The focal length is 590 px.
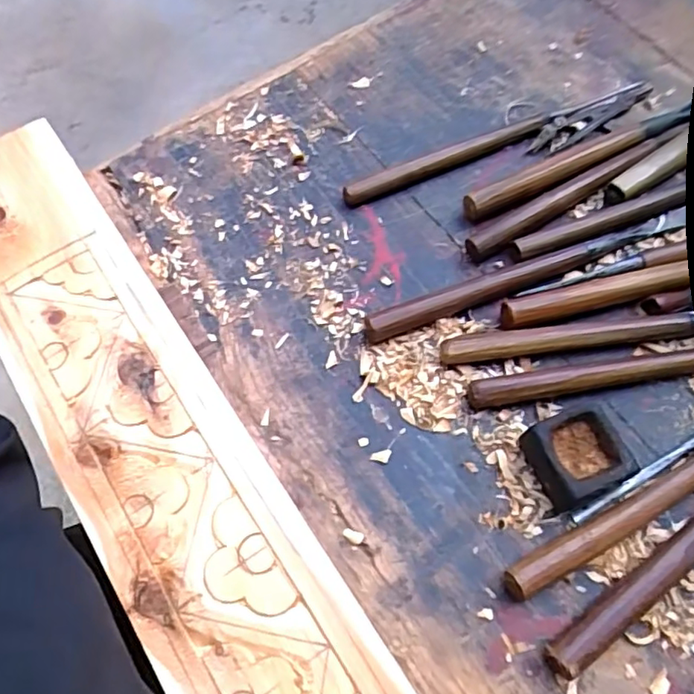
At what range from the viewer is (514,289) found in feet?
1.27

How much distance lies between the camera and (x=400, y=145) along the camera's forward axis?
45.0cm

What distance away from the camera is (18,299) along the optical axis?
1.235ft

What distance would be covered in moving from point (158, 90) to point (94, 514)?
42.83 inches

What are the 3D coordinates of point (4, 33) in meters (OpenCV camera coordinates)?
(-0.701, -0.640, 1.207)

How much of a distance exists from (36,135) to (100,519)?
0.29 m

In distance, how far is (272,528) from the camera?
0.31 m

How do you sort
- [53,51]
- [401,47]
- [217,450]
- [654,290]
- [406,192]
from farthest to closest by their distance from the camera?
[53,51], [401,47], [406,192], [654,290], [217,450]

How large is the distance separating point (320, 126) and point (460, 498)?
30.1 centimetres

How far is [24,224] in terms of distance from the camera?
0.40 metres

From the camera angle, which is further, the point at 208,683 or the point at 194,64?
the point at 194,64

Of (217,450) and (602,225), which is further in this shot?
(602,225)

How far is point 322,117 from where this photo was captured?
46.6 cm

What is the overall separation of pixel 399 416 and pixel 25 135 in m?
0.34

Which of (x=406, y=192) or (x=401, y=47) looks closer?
(x=406, y=192)

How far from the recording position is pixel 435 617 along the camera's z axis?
1.030 ft

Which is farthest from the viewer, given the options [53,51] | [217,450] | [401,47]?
[53,51]

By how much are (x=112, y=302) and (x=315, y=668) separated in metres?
0.24

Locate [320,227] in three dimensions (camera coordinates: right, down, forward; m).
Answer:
(-0.019, -0.086, 0.423)

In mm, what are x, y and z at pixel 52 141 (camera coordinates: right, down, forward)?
(-217, -151, 435)

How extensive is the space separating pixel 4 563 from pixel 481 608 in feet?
0.76

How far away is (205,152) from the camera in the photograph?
45.7 cm

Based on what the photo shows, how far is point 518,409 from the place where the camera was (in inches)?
14.22
